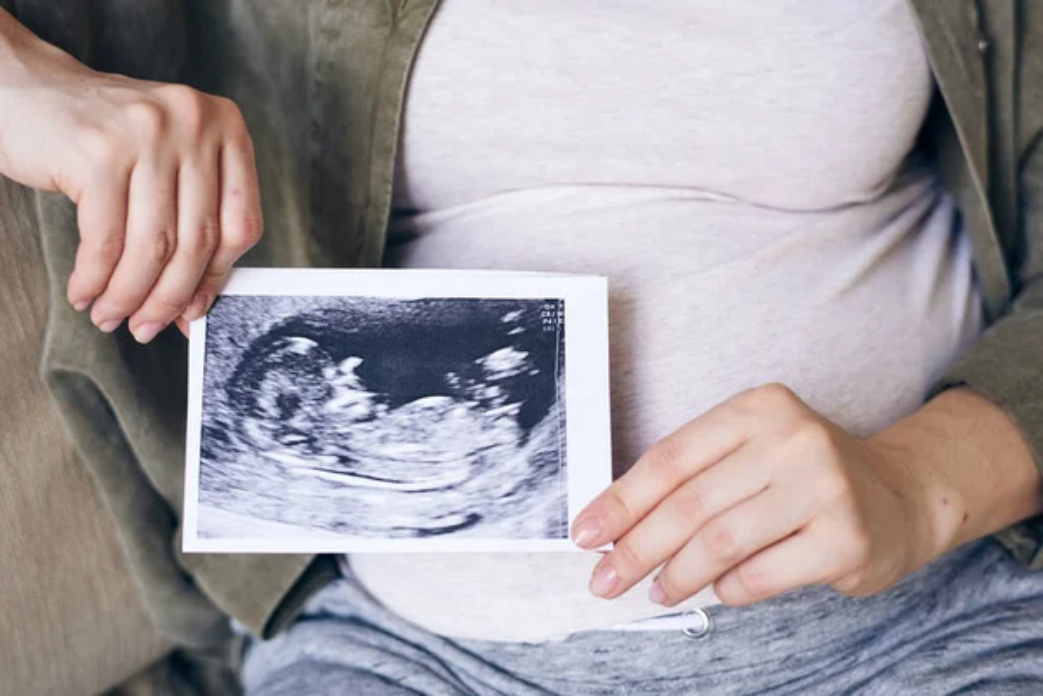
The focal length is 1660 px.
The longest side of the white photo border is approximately 14.7 cm.
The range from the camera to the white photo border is 57.6 cm.
